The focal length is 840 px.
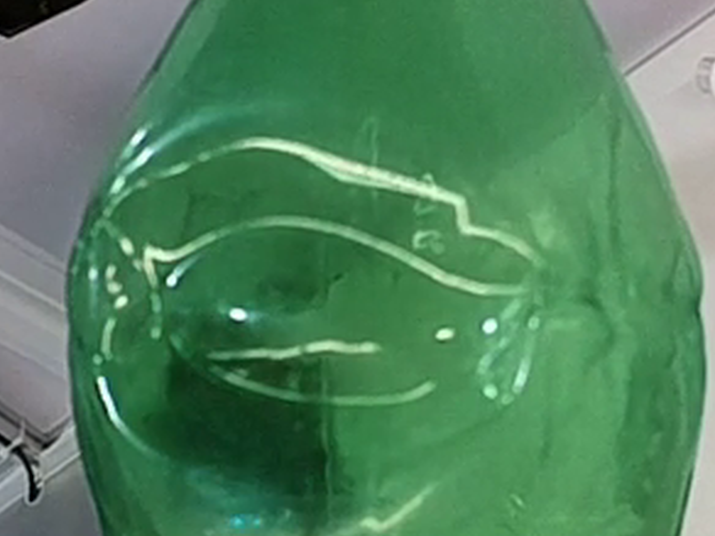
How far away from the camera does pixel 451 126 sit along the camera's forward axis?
0.176 feet

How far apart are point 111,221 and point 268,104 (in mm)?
14

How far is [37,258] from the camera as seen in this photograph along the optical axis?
0.451 meters

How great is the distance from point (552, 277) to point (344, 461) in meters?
0.018

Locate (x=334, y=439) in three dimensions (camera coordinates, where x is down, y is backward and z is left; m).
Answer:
(0.011, -0.052, 0.001)

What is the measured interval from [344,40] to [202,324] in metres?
0.021

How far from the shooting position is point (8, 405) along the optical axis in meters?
0.747

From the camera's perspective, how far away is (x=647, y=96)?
64.0 cm

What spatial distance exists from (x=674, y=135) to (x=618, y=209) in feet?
1.942

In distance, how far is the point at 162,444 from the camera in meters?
0.055

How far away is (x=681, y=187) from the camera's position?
562 mm

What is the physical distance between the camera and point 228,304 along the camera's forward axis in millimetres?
53

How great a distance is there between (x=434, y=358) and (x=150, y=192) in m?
0.023

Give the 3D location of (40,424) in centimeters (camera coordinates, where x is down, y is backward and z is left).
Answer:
(15.3, -77.0, 31.1)

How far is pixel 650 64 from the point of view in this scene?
0.661 metres

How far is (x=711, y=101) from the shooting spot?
0.596 metres

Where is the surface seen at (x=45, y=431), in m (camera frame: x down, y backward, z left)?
(0.161, -0.773, 0.307)
